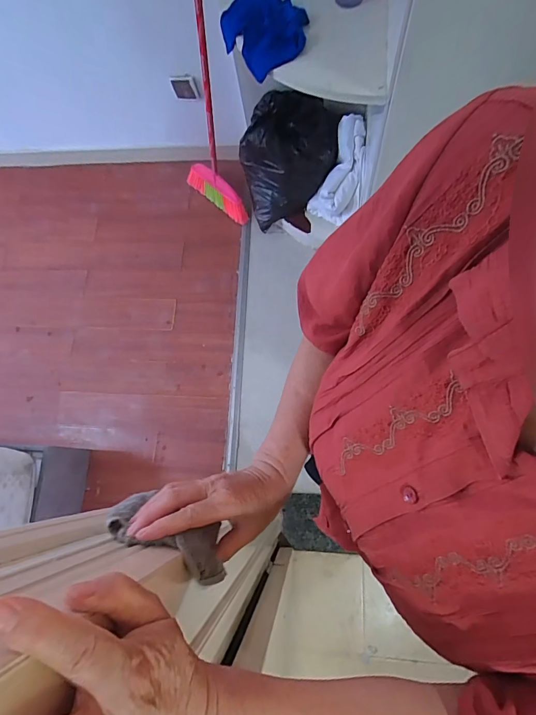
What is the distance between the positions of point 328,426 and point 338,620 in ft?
3.769

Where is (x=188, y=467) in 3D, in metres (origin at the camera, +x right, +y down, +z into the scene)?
(-0.275, 0.378, 1.364)

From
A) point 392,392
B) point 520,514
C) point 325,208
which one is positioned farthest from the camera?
point 325,208

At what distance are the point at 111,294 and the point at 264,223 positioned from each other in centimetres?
67.9

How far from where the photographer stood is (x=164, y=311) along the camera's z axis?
1516 millimetres

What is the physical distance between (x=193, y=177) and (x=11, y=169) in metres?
0.904

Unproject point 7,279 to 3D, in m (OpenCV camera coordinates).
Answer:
(-1.053, -0.317, 1.604)

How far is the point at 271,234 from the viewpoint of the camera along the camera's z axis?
5.026 feet

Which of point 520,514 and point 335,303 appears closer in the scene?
point 520,514

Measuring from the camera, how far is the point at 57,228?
1704 millimetres

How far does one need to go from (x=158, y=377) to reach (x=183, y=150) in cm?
101.3

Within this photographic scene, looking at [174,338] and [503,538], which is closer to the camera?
[503,538]

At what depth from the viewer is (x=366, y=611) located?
1.191 meters

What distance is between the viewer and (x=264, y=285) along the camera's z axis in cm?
150.7

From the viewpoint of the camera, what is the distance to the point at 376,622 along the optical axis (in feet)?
3.860

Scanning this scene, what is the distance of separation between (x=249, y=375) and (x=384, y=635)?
0.889m

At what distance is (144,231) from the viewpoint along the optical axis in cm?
163.3

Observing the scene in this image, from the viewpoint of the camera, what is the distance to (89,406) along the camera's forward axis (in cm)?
144.4

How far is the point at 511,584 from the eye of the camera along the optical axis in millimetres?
249

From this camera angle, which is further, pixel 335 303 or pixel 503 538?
pixel 335 303

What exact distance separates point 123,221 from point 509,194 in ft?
5.568

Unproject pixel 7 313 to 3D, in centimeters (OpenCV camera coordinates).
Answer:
(-101.0, -17.0, 153.9)

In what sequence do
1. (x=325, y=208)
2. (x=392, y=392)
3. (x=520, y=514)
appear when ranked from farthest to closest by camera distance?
(x=325, y=208) → (x=392, y=392) → (x=520, y=514)
